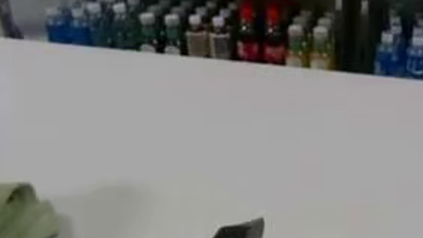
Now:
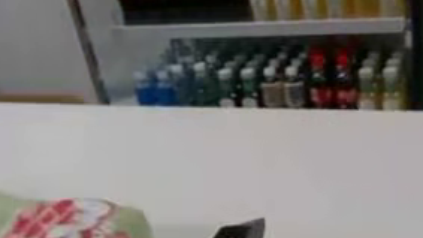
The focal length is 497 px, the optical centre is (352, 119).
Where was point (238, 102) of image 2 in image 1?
[160, 49]
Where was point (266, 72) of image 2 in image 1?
[192, 20]
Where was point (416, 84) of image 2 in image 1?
[345, 47]
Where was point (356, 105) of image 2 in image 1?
[283, 62]
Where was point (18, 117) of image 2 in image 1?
out of view
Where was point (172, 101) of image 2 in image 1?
[88, 41]
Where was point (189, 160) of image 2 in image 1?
[74, 104]
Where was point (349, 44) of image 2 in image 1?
out of view
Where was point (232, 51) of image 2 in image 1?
out of view
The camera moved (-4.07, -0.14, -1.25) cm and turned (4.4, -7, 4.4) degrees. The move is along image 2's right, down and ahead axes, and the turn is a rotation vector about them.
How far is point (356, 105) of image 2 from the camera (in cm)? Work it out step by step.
Same point in image 1: (283, 62)
Lens distortion: small
Corrected for the turn = (283, 62) rotated by (-4.4, 7, -4.4) degrees = (342, 104)
Shift in x = 342 - 356 = -14 px
Pixels from centre = 342 - 352 = -10 px
Depth = (focal length * move right - pixels from centre * move ahead) / shift = (497 * (-4.07) - (-10) * (-1.25)) / (-14) = (-2022.79 - 12.5) / (-14) = -2035.29 / (-14) = 145.4 cm
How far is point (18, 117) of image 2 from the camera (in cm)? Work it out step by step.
Same point in image 1: out of view, so can't triangulate
Depth ~ 70.8 cm
